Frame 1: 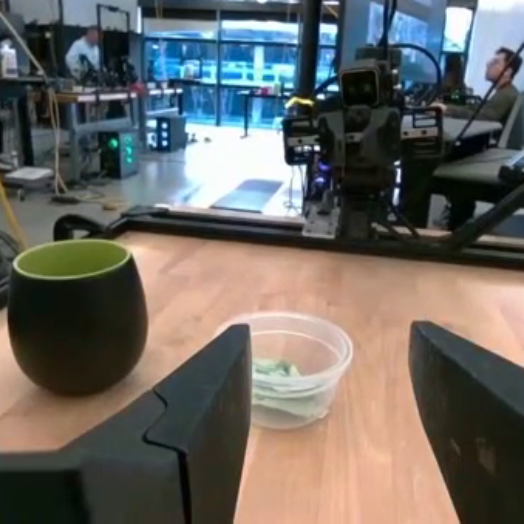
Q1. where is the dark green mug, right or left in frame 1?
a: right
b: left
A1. b

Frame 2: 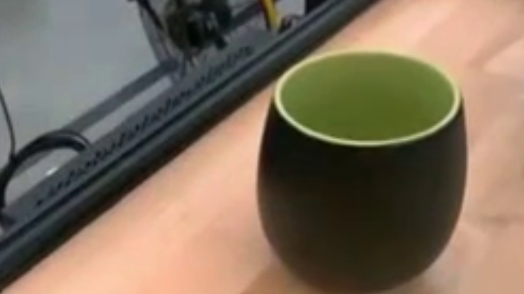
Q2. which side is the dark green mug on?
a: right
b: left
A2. a

